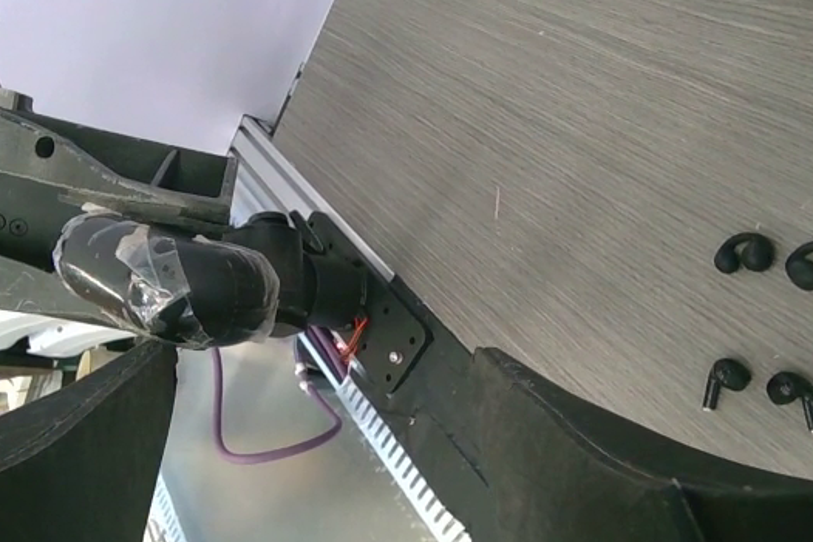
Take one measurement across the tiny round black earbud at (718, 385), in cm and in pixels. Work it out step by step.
True size ≈ 2.8 cm
Edges: (703, 401), (742, 363)
Apparent size = sqrt((742 - 703)^2 + (401 - 363)^2) = 54 px
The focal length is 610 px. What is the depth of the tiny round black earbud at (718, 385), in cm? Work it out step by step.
Distance from the camera = focal length * true size / apparent size = 610 * 2.8 / 54 = 31.6 cm
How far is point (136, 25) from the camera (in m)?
0.620
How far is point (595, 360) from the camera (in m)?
0.379
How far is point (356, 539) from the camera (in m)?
0.526
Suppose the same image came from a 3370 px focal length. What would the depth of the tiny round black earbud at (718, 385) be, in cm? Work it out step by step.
Distance from the camera = focal length * true size / apparent size = 3370 * 2.8 / 54 = 174.7 cm
